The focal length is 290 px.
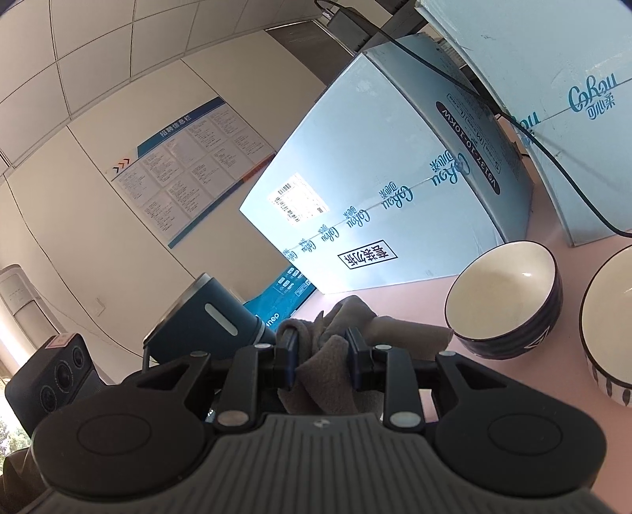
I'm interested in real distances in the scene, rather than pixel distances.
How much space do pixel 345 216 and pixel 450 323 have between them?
229 millimetres

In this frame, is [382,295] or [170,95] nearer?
[382,295]

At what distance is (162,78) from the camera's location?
1864mm

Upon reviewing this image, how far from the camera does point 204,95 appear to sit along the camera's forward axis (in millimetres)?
2035

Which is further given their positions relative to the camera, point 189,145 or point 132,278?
point 189,145

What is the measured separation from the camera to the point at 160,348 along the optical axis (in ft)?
0.442

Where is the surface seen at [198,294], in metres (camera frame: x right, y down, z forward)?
(-0.062, 0.016, 0.141)

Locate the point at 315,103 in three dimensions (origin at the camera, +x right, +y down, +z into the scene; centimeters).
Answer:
(-0.4, -17.1, 28.4)

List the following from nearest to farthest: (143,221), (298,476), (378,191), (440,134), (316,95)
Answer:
1. (298,476)
2. (440,134)
3. (378,191)
4. (143,221)
5. (316,95)

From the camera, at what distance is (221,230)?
1919 mm

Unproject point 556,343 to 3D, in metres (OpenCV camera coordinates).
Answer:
(0.189, 0.065, 0.172)

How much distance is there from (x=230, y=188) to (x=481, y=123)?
1961mm

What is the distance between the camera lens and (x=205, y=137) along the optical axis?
198.3cm

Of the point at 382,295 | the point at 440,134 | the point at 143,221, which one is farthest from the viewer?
the point at 143,221

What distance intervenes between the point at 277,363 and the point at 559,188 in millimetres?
264

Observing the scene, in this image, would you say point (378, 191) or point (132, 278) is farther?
point (132, 278)

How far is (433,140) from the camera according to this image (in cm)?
23.5

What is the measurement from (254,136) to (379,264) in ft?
6.950

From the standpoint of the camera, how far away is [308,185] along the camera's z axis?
1.332ft

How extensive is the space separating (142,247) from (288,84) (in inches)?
80.03

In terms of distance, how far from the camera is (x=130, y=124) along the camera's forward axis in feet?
5.538

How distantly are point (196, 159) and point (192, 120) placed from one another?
1.217 feet

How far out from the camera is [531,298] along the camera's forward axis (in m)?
0.217
